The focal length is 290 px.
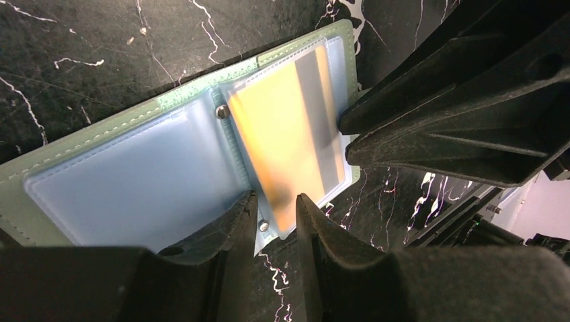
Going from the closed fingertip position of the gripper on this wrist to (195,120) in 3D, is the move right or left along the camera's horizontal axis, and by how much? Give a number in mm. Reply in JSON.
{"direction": "left", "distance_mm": 30}

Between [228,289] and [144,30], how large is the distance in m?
0.09

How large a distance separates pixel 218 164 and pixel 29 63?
69 millimetres

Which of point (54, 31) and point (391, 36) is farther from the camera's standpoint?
point (391, 36)

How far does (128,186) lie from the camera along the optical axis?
10.5 cm

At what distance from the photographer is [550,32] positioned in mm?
91

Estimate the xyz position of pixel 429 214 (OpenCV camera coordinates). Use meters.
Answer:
(0.165, 0.056, 0.319)

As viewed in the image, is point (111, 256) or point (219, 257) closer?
point (111, 256)

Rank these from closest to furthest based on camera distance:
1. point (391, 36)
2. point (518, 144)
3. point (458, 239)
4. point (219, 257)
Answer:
point (219, 257)
point (518, 144)
point (391, 36)
point (458, 239)

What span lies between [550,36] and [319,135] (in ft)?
0.31

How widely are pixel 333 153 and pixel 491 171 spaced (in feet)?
0.25

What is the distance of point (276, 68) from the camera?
0.410ft

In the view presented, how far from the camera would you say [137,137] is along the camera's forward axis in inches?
4.01

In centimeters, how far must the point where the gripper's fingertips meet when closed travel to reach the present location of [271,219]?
1.5

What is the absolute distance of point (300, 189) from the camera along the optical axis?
0.523ft

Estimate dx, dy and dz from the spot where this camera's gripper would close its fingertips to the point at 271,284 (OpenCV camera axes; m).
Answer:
(-0.003, 0.064, 0.047)

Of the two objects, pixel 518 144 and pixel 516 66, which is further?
pixel 518 144

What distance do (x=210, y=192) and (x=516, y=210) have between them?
2.297ft

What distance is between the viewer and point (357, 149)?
13.7 centimetres

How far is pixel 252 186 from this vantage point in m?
0.14

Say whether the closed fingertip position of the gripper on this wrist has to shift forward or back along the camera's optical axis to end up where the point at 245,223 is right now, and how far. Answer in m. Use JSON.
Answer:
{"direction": "back", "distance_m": 0.045}

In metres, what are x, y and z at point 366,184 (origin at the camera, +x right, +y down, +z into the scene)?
(0.065, 0.016, 0.216)

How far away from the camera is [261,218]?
0.16 m

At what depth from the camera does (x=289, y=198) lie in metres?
0.16

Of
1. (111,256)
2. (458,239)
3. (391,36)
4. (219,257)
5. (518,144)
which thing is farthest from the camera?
(458,239)

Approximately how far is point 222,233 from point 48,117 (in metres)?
0.07

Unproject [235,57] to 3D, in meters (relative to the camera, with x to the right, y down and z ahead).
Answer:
(-0.018, -0.043, 0.118)
